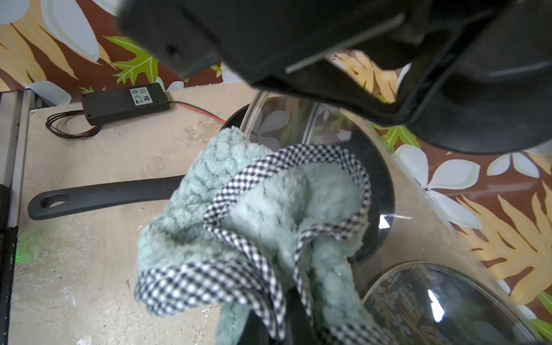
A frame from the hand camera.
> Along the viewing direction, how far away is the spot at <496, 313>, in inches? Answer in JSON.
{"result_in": 10.7}
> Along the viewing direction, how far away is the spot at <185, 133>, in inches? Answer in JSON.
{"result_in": 16.1}
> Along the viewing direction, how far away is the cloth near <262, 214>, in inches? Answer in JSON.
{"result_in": 3.2}
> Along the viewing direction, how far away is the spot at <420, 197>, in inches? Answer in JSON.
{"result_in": 17.7}
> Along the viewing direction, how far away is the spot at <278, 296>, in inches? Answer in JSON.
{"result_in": 2.7}
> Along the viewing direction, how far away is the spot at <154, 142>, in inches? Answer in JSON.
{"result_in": 15.1}
